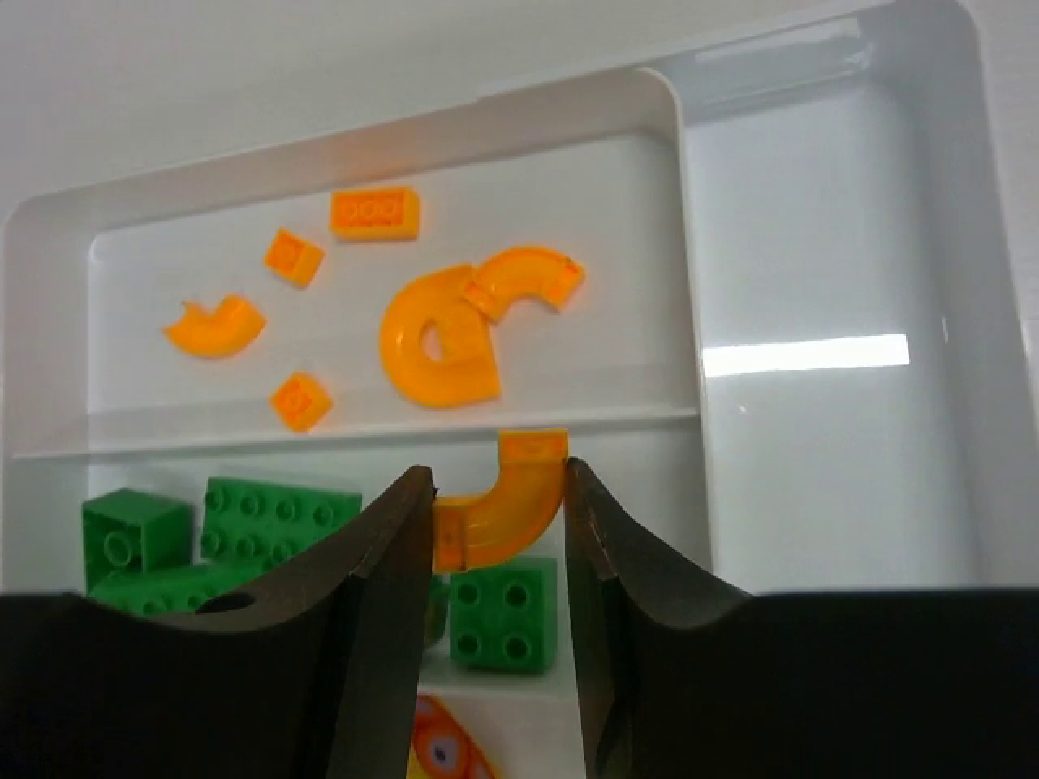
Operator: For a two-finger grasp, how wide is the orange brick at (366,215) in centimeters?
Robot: 1.7 cm
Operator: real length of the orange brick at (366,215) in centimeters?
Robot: 3.4 cm
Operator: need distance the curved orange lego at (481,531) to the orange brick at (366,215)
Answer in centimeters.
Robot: 13.8 cm
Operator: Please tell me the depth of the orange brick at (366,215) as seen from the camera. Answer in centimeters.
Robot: 23.4 cm
